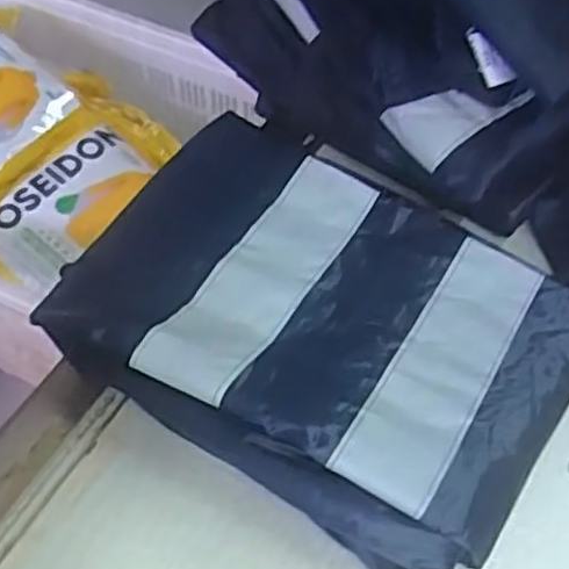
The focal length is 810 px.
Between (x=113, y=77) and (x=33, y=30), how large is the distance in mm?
158

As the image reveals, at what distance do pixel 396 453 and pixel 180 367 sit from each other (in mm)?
113

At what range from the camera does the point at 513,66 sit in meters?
0.481

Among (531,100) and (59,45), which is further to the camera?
(59,45)

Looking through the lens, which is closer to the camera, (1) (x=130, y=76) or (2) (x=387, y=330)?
(2) (x=387, y=330)

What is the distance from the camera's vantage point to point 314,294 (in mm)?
446

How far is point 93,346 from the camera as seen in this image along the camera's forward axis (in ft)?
1.348

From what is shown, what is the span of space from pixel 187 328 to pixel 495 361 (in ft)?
0.541

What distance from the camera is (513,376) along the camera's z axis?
0.431 metres

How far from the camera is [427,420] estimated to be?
399 mm

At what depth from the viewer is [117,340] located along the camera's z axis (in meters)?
0.409

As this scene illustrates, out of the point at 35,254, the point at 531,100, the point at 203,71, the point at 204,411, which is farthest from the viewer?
the point at 203,71

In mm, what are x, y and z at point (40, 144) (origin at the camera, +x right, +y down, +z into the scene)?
(-365, -208, 1255)

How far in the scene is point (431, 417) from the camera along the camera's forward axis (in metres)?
0.401

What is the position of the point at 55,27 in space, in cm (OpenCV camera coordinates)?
(-39.4, -44.2, 145.6)

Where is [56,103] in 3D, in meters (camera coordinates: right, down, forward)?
(-0.344, -0.272, 1.268)

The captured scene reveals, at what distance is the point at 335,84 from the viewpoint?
53.0cm

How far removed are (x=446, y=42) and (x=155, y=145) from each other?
0.946 m

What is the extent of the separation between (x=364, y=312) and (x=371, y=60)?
149 millimetres

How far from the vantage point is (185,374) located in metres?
0.401

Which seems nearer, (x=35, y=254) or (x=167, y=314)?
(x=167, y=314)

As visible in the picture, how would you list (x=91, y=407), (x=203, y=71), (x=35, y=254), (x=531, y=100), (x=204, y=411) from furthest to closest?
(x=203, y=71)
(x=35, y=254)
(x=531, y=100)
(x=91, y=407)
(x=204, y=411)

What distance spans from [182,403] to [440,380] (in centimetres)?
13.3
